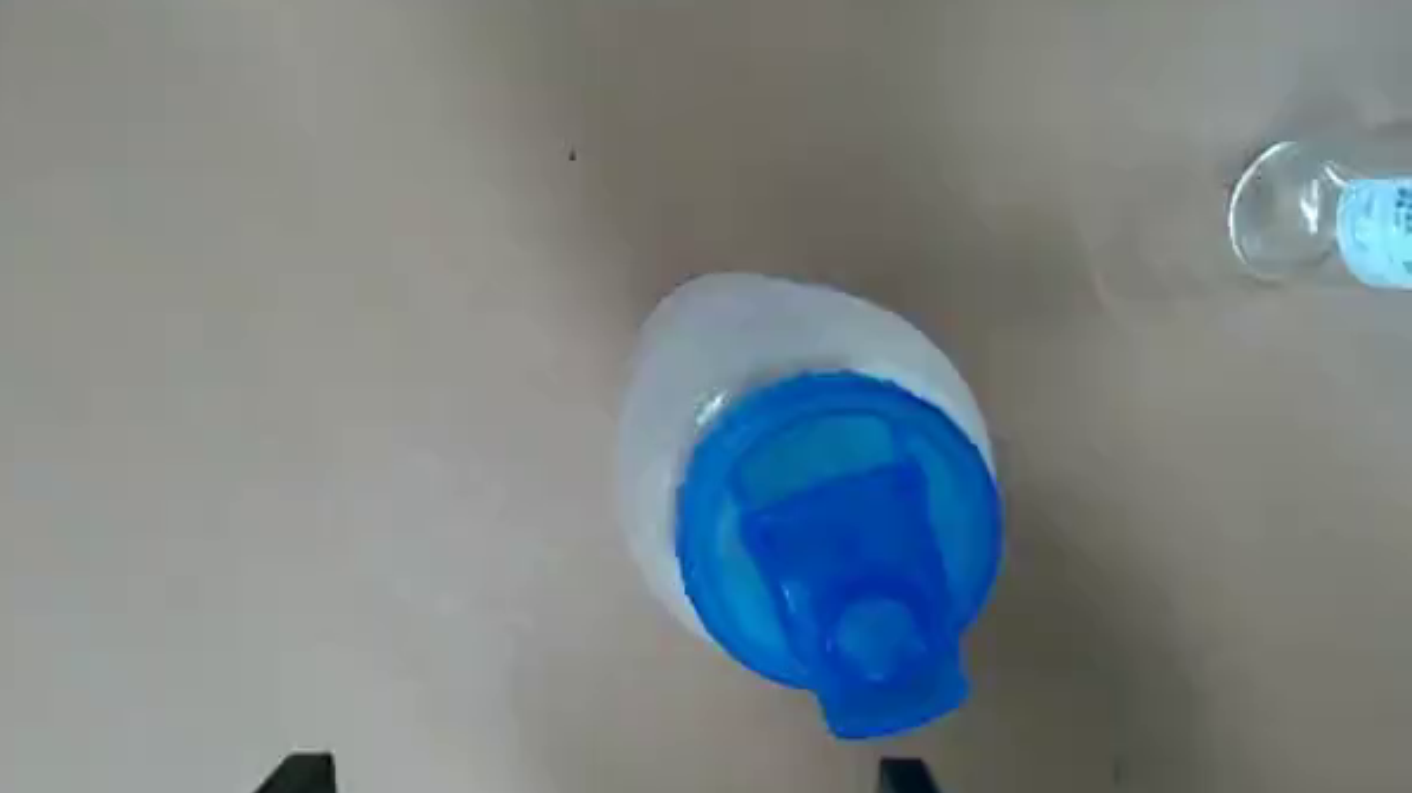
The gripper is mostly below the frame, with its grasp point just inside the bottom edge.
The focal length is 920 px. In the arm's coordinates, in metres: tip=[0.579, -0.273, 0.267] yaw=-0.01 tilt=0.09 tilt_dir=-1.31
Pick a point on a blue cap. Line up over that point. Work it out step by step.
Blue cap: pixel (837, 499)
Where the gripper would land: (638, 463)
Error right in the image: about 0.041 m
Error up in the image: about 0.044 m, ignoring height (the point only appears below the landing spot because of the viewpoint)
Image right, in the arm's axes = (cos(yaw), sin(yaw)) = (cos(-0.01), sin(-0.01)) = (1.000, -0.010)
Image up, in the arm's axes = (-sin(yaw), cos(yaw)) = (0.010, 1.000)
Move = error right * image right + error up * image up = 0.041 * (1.000, -0.010) + 0.044 * (0.010, 1.000) = (0.041, 0.044) m
New position = tip + move = (0.579, -0.273) + (0.041, 0.044) = (0.620, -0.229) m
Distance to move = sqrt(0.041^2 + 0.044^2) = 0.060 m
Lined up before moving (within 0.02 m)? 0.060 >= 0.02, so no
